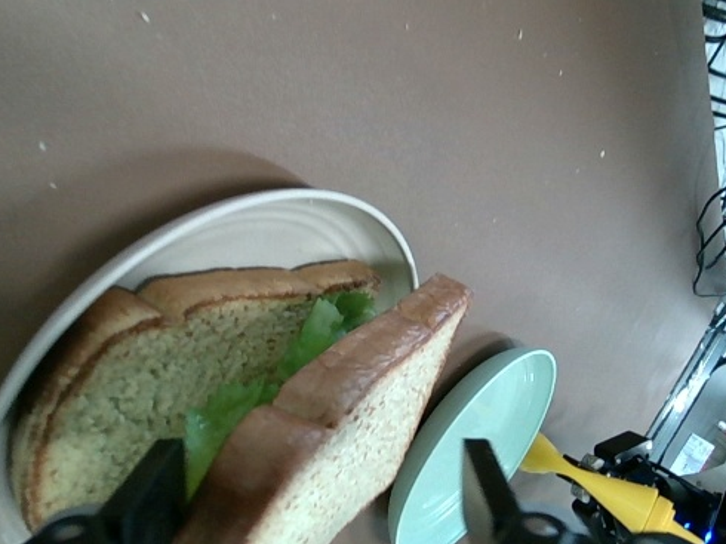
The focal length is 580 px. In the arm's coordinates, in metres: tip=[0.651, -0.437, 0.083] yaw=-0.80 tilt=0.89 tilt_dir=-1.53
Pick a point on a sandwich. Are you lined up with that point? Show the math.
Sandwich: at (271, 451)
Spot straight below the gripper: (324, 459)
Gap right in the image ≈ -0.017 m
Gap up in the image ≈ 0.022 m
Image right, in the arm's axes = (cos(yaw), sin(yaw)) = (cos(-0.80), sin(-0.80)) = (0.697, -0.717)
Image up, in the arm's axes = (-sin(yaw), cos(yaw)) = (0.717, 0.697)
Move = gap right × image right + gap up × image up = -0.017 × (0.697, -0.717) + 0.022 × (0.717, 0.697) = (0.004, 0.028) m
New position = tip + move = (0.651, -0.437) + (0.004, 0.028) = (0.655, -0.409) m
Distance to move = √(0.004² + 0.028²) = 0.028 m
Lined up (within 0.02 m)? 0.028 ≥ 0.02, so no
